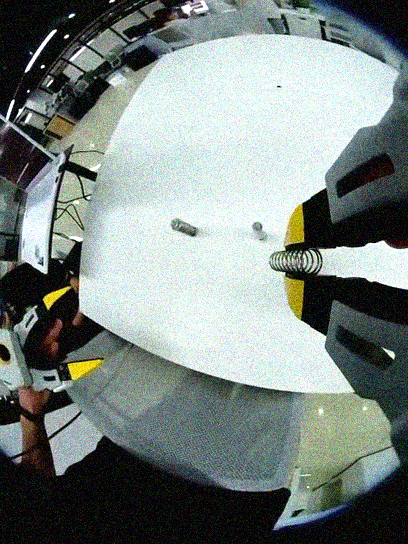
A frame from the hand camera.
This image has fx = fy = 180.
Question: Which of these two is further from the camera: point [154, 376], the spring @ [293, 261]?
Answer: point [154, 376]

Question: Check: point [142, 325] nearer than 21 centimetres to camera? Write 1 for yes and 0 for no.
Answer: 0

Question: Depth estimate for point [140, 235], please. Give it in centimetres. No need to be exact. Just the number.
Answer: 32

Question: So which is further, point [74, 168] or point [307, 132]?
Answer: point [74, 168]

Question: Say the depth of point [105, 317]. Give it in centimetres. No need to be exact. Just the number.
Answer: 36

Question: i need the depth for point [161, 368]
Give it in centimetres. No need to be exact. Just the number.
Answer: 32

